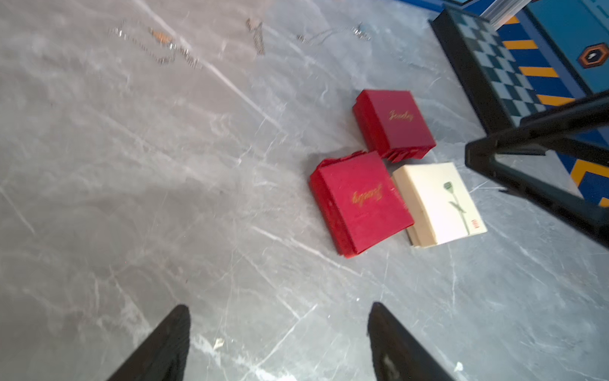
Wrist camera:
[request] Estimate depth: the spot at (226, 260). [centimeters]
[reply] It's roughly 22.1 centimeters from the lens.
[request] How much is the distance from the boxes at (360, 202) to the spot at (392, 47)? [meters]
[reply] The distance is about 0.346 meters.
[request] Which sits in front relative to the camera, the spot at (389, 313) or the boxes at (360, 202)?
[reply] Looks like the spot at (389, 313).
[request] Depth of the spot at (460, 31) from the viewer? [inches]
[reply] Approximately 20.4 inches.
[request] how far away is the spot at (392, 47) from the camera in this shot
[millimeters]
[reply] 466 millimeters from the camera.
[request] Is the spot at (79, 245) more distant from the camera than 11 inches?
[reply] No.
